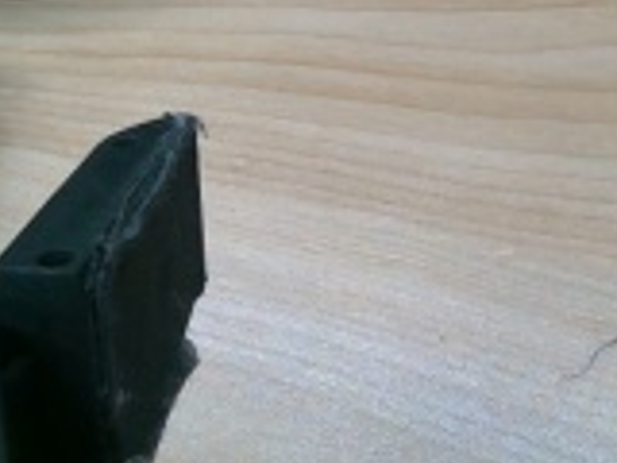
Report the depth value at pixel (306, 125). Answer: 7.5 in
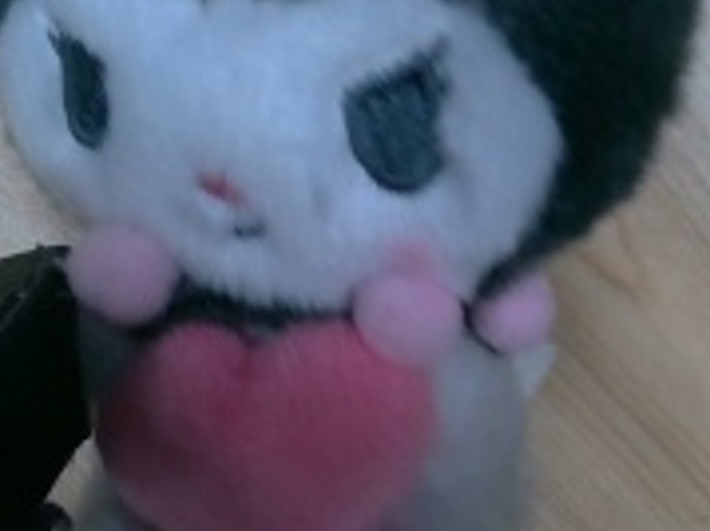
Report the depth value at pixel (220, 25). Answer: 2.9 in
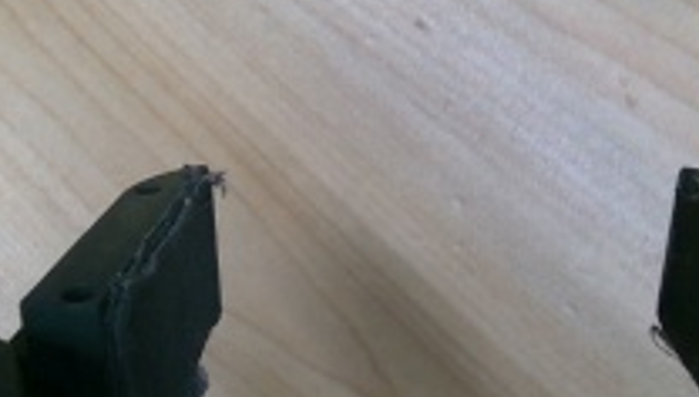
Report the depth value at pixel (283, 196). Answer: 5.8 in
